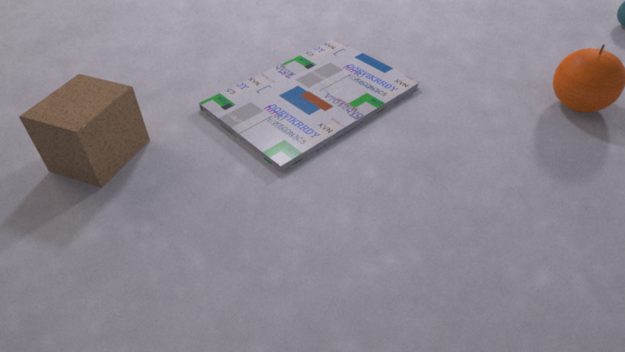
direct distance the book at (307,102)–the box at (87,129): 23.3 centimeters
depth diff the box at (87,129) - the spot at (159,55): -22.1 centimeters
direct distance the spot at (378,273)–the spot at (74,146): 29.4 centimeters
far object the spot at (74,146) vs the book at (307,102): The book at (307,102)
